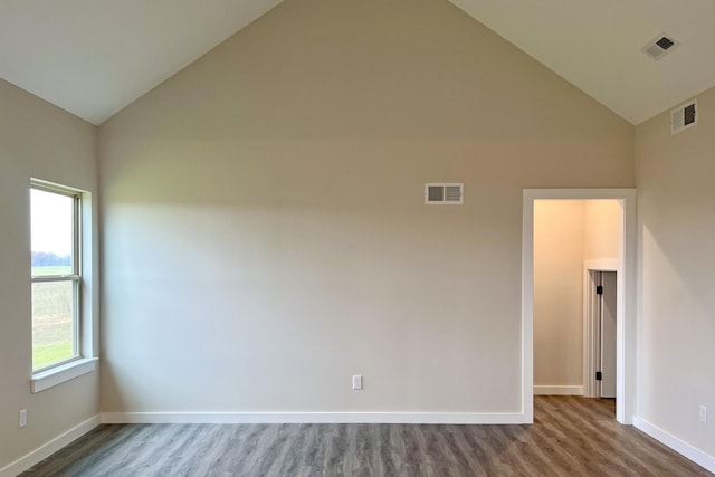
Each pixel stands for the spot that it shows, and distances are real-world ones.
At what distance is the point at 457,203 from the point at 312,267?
1.53 metres

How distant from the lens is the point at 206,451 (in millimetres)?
3289

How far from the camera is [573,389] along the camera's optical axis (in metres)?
4.68

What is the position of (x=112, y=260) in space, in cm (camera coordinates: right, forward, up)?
(-236, 388, -21)

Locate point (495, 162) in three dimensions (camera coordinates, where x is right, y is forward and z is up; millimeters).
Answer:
(1328, 3891, 731)

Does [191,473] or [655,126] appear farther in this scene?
[655,126]

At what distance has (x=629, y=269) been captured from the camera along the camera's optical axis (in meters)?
3.85

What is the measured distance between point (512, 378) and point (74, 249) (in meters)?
4.28

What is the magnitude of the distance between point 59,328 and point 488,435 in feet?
12.8

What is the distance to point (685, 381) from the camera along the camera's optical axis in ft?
10.7

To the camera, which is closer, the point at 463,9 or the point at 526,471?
the point at 526,471

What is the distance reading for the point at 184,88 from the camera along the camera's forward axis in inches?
154

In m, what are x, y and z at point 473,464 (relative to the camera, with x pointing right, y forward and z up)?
(0.89, 3.10, -1.73)

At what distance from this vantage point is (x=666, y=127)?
349 cm

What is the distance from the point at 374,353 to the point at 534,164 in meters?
2.37

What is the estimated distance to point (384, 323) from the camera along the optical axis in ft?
12.8

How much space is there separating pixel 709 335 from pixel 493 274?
5.37 feet

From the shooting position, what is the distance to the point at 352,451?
3.28 m

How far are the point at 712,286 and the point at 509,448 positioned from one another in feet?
6.54

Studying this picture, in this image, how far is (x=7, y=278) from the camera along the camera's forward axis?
2.88 meters
